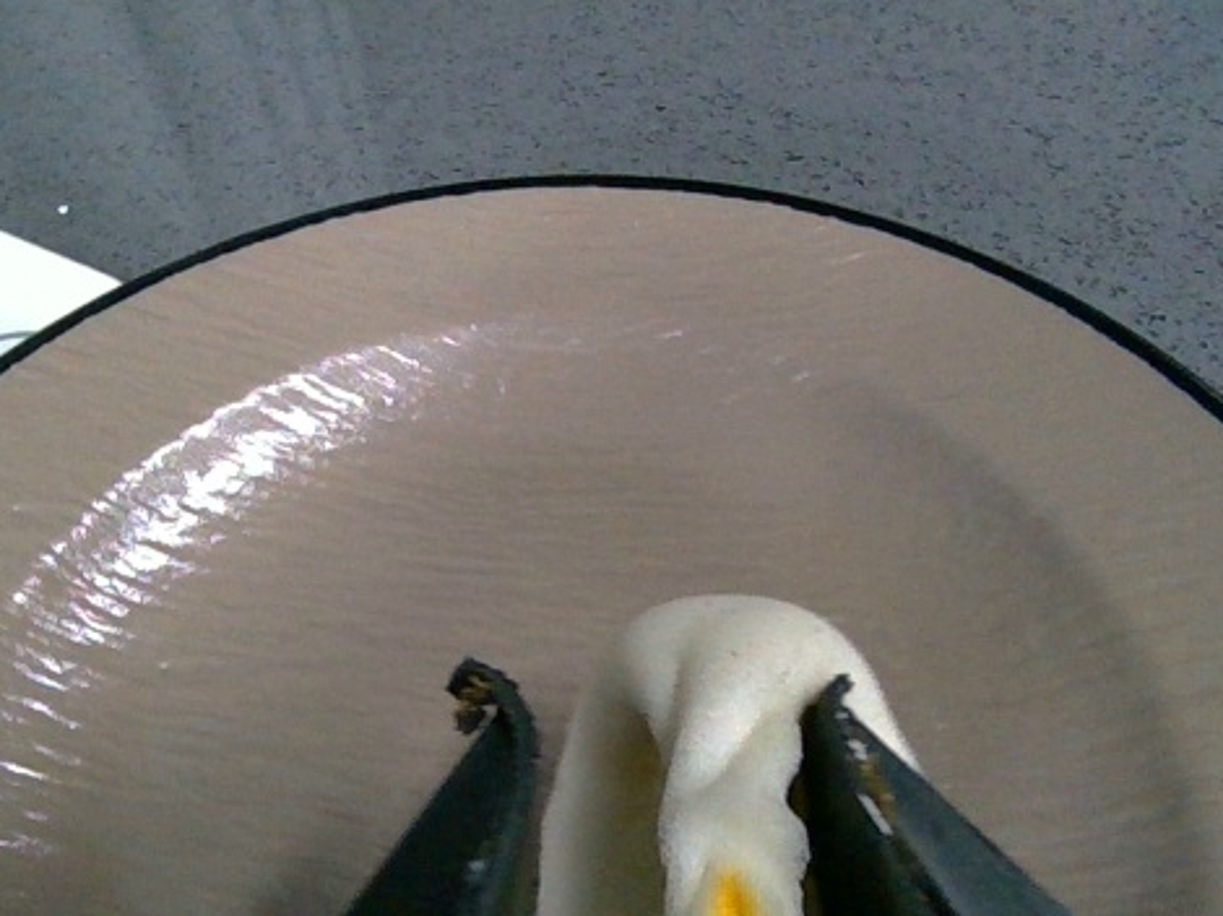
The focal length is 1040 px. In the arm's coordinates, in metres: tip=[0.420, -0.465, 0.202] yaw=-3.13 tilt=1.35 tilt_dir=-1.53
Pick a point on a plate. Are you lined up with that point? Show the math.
Plate: pixel (92, 716)
Going straight down, the gripper lands at: (655, 735)
Error right in the image ≈ -0.085 m
Error up in the image ≈ 0.033 m
Image right, in the arm's axes = (cos(yaw), sin(yaw)) = (cos(-3.13), sin(-3.13)) = (-1.000, -0.012)
Image up, in the arm's axes = (-sin(yaw), cos(yaw)) = (0.012, -1.000)
Move = error right × image right + error up × image up = -0.085 × (-1.000, -0.012) + 0.033 × (0.012, -1.000) = (0.085, -0.032) m
Goal = tip + move = (0.420, -0.465) + (0.085, -0.032) = (0.505, -0.497) m
Distance to move = √(0.085² + (-0.032)²) = 0.091 m
Lined up (within 0.02 m)? 0.091 ≥ 0.02, so no
